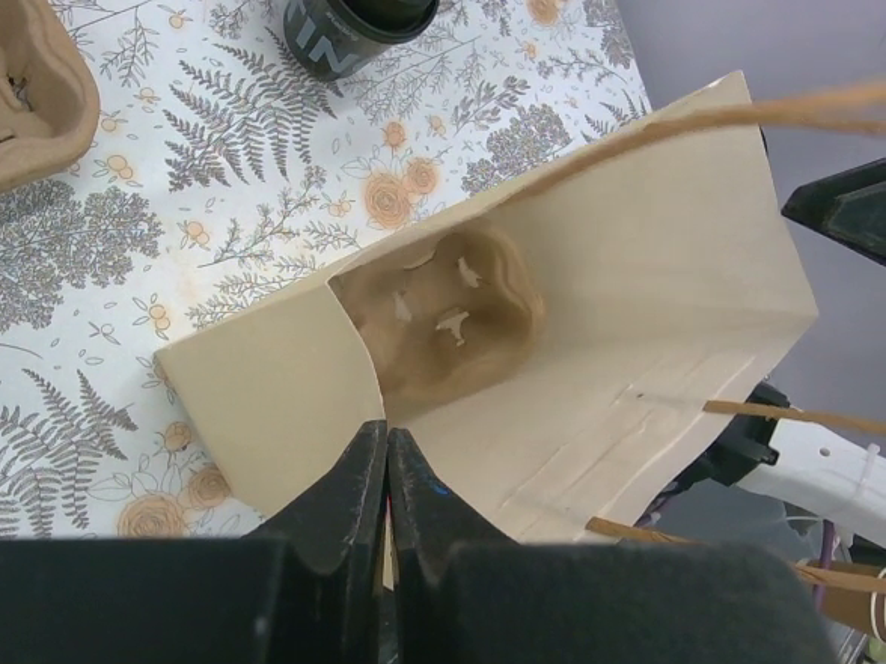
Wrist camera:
**Are my finger tips less than 0.1 meters off from the brown cup carrier at (9,97)? Yes or no?**
no

**How should I move, left or right, to get my gripper in line with the paper bag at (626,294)?**
right

**How far is the paper bag from where the picture was taken (m)?**
~0.295 meters

